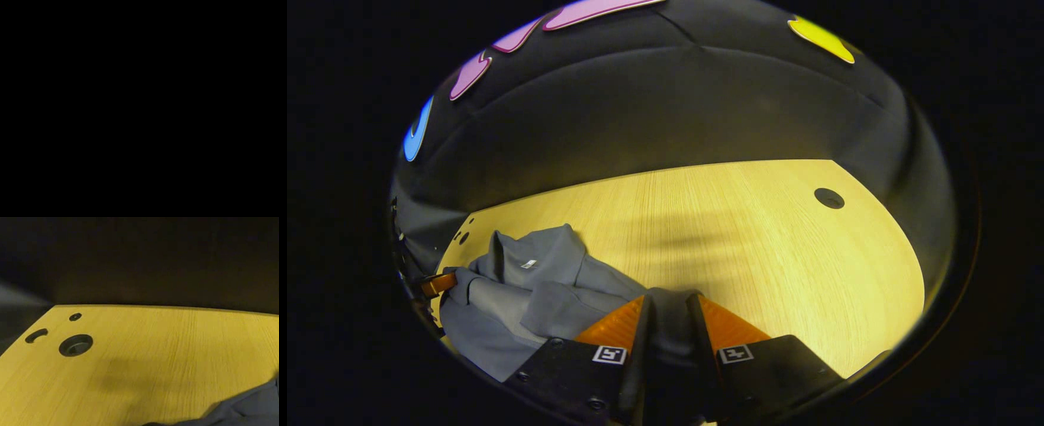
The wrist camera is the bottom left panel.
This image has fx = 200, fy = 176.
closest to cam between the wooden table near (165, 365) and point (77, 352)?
That would be the wooden table near (165, 365).
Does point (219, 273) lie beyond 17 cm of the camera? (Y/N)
Y.
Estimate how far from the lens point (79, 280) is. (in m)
Somewhere near 0.33 m.
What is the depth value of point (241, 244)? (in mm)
Roughly 214 mm from the viewpoint.
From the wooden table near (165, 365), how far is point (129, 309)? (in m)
It comes to 0.16 m.
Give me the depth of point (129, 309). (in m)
It's roughly 0.36 m from the lens.
